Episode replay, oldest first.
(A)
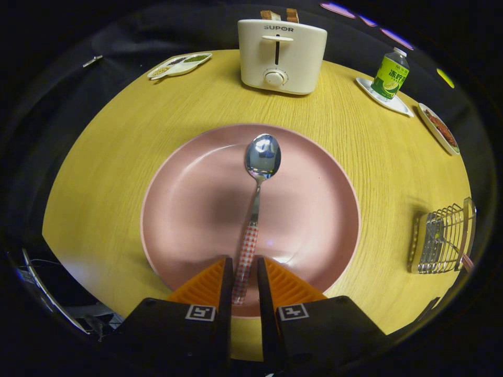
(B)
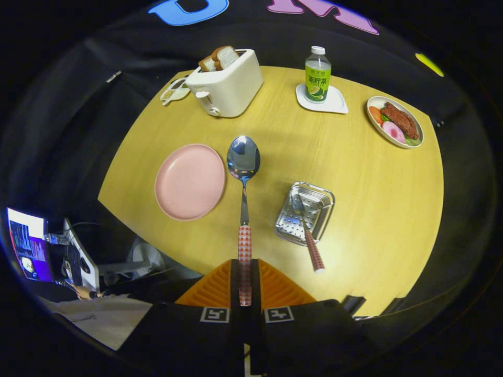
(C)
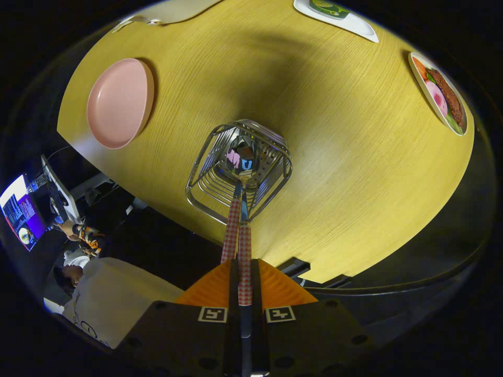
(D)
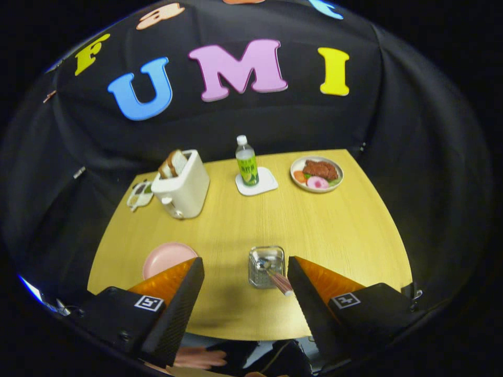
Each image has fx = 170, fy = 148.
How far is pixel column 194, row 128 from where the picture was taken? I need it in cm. 68.3 centimeters
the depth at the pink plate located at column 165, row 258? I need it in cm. 43.1 centimeters
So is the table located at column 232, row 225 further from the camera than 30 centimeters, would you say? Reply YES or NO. YES
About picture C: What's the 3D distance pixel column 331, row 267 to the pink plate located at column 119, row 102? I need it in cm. 59.8 centimeters
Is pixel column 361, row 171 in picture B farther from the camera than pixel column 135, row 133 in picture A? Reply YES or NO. YES
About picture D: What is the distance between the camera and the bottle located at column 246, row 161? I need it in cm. 51.8 centimeters
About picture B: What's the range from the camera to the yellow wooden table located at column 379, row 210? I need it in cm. 28.9 centimeters
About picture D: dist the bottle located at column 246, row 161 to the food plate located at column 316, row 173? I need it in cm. 25.2 centimeters
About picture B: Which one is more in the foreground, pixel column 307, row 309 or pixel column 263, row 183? pixel column 307, row 309
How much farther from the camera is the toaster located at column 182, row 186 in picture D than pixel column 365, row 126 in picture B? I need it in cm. 11.5 centimeters
